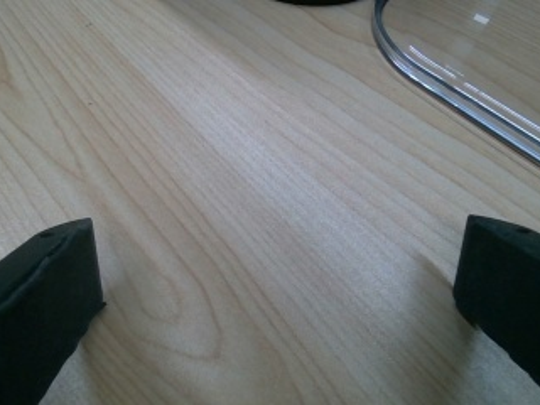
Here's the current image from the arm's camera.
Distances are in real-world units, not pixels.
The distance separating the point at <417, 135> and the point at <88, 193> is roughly ten centimetres.
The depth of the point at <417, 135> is twelve centimetres.
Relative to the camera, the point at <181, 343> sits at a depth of nine centimetres.
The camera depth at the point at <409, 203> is eleven centimetres.
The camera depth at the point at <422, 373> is nine centimetres.
